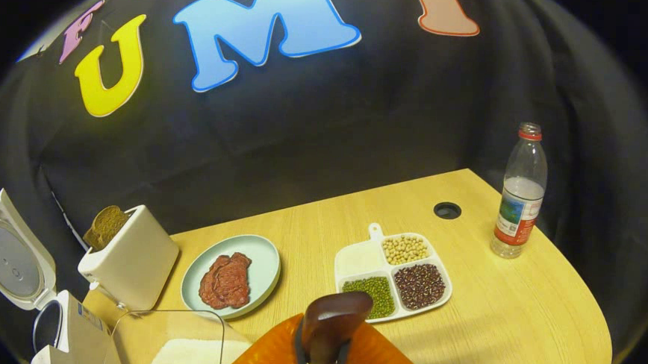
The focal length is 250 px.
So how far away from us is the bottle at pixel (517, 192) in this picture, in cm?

That's 22.3cm.

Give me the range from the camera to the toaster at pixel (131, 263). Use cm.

31.7cm.

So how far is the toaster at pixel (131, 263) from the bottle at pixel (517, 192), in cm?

They're about 62.5cm apart.

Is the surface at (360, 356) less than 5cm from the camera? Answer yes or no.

no

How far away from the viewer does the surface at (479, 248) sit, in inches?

The camera is 11.9in from the surface at (479, 248).

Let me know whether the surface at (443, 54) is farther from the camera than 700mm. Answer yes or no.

no

